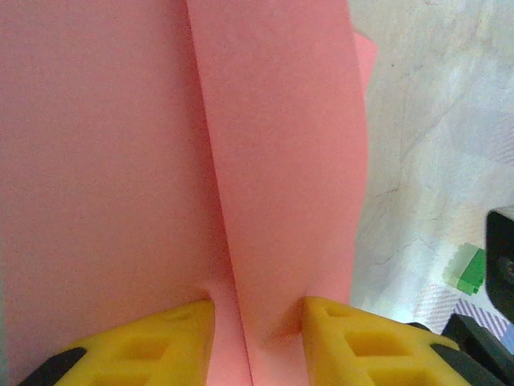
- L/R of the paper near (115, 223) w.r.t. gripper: left
